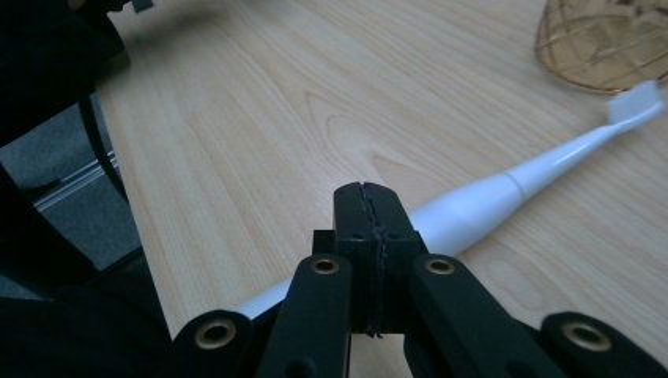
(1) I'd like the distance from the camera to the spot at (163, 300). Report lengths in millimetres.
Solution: Approximately 163 millimetres.
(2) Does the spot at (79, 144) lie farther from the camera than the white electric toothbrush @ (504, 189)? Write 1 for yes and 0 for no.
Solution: 1
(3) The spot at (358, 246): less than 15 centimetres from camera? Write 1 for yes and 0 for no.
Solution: 1
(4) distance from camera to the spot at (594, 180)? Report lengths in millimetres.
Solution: Roughly 152 millimetres.
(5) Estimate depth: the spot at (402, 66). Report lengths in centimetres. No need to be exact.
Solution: Somewhere near 22 centimetres.
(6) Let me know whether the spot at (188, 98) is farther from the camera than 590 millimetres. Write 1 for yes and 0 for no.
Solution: 0
